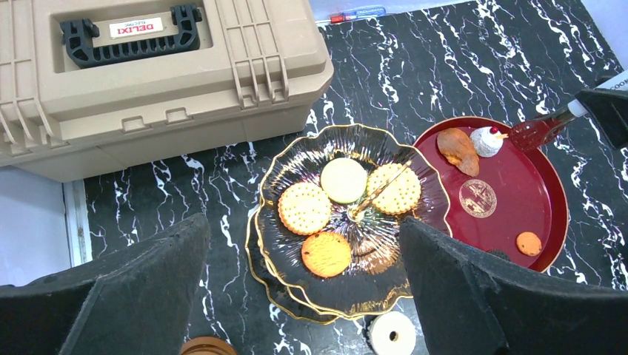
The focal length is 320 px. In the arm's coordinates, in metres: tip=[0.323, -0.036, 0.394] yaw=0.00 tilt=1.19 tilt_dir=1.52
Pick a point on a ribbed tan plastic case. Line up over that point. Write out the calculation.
Ribbed tan plastic case: at (148, 96)
Going straight down, the gripper lands at: (287, 247)
Gap right in the picture ≈ -0.154 m
Gap up in the picture ≈ 0.165 m
Picture right, in the arm's axes = (cos(yaw), sin(yaw)) = (cos(0.00), sin(0.00)) = (1.000, 0.000)
Picture up, in the arm's axes = (-sin(yaw), cos(yaw)) = (0.000, 1.000)
Move = gap right × picture right + gap up × picture up = -0.154 × (1.000, 0.000) + 0.165 × (0.000, 1.000) = (-0.154, 0.165) m
Goal = tip + move = (0.323, -0.036) + (-0.154, 0.165) = (0.169, 0.129) m
Distance to move = √((-0.154)² + 0.165²) = 0.226 m
Already lined up (within 0.02 m)? 0.226 ≥ 0.02, so no
